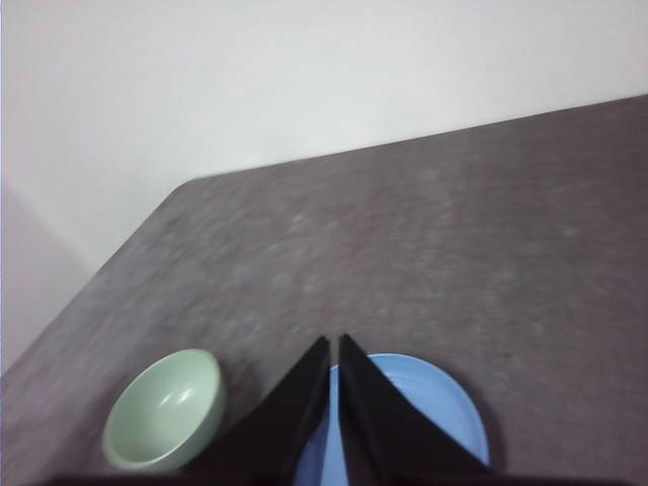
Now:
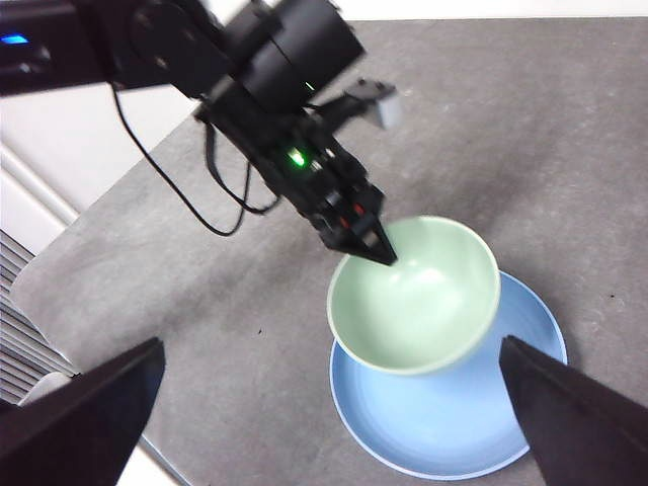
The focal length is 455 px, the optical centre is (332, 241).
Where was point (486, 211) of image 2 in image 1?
[386, 305]
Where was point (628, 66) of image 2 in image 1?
[468, 165]
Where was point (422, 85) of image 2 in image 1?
[308, 211]
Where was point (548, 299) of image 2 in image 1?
[455, 372]
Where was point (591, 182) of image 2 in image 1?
[464, 261]
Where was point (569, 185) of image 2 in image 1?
[447, 268]
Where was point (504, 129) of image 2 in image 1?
[384, 232]
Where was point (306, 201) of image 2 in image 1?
moved
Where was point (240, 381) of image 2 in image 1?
out of view
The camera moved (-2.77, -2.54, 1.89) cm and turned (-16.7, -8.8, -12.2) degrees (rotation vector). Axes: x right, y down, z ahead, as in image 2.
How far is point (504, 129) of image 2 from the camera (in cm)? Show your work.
In image 1: (384, 232)
Lens distortion: small
Corrected for the turn = (384, 232) rotated by (16.7, 8.8, 12.2) degrees = (477, 113)
Shift in x = 477 - 504 = -27 px
Pixels from centre = 477 - 332 = 145 px
Depth = (focal length · move right - pixels from centre · move ahead) / shift = (455 · (-2.77) - 145 · 1.89) / (-27) = (-1260.35 - 274.05) / (-27) = -1534.4 / (-27) = 56.8 cm
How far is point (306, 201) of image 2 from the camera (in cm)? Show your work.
In image 1: it moved, so can't triangulate
Depth ≈ 32.8 cm
